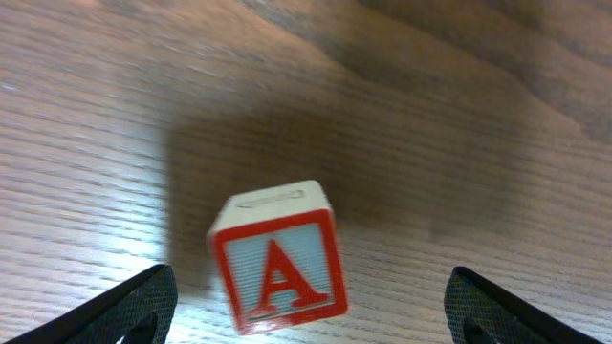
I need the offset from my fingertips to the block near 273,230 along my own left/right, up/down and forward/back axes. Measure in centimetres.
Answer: left 0.7 centimetres / up 2.8 centimetres / back 1.2 centimetres
